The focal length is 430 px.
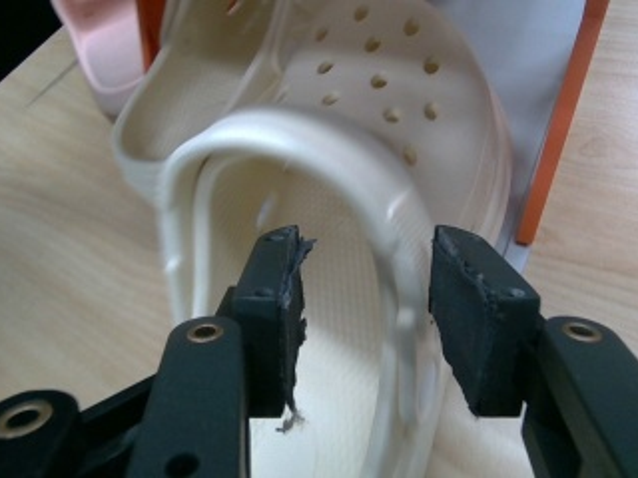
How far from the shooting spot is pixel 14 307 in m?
0.274

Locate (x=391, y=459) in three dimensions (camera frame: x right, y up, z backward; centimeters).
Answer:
(2.3, -7.0, -13.6)

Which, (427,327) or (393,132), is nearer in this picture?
(427,327)

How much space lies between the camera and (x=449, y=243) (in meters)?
0.092

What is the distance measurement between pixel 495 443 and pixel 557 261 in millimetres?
85

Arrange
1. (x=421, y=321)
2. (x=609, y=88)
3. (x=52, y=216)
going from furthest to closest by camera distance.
1. (x=52, y=216)
2. (x=609, y=88)
3. (x=421, y=321)

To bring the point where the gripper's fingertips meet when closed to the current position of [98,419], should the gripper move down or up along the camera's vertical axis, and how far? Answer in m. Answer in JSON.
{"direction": "down", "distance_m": 0.020}

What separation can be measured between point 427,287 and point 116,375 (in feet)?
0.611

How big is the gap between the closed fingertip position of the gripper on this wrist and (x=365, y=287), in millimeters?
68

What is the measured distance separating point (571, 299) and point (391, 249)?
4.83 inches

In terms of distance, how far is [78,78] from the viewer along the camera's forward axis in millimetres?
395

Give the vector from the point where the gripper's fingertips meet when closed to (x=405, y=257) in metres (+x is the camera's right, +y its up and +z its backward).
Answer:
(0.010, 0.002, 0.003)

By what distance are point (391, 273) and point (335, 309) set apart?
75 mm

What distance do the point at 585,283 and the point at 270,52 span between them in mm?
184

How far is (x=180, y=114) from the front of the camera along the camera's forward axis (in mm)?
253

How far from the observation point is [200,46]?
25.6 cm

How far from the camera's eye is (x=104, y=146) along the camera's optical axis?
33.3cm

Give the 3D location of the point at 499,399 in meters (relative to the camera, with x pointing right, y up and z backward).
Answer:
(0.032, -0.029, -0.076)

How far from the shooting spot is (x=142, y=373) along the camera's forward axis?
0.226 metres

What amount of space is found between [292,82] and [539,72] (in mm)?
143

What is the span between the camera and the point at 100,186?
1.019 ft

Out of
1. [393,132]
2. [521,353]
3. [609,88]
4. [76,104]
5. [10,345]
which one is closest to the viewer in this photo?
[521,353]

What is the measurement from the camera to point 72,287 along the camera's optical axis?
269mm

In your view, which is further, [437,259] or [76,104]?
[76,104]

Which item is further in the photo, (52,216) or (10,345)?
(52,216)

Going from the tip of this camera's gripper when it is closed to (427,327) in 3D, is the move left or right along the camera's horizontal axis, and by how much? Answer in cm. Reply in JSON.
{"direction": "right", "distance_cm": 1.9}

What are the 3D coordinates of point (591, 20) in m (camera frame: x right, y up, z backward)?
(0.094, 0.076, -0.146)
